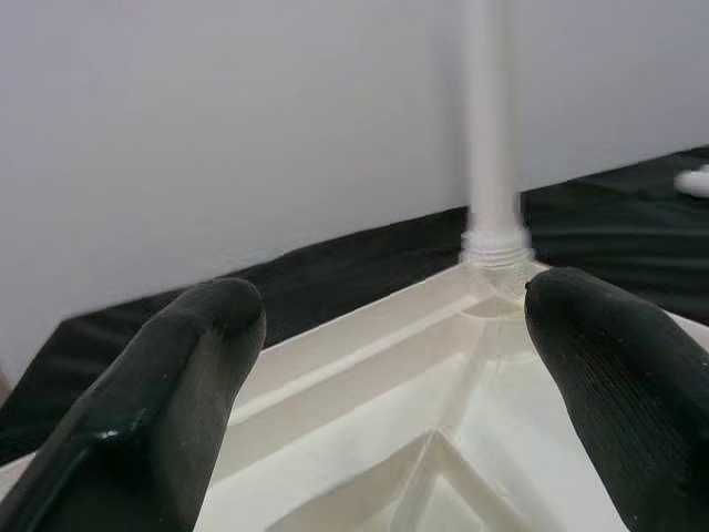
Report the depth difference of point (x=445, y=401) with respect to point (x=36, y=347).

-20.7 cm

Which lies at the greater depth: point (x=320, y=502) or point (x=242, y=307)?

point (x=320, y=502)

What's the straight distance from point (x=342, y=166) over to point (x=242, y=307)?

42.7 cm

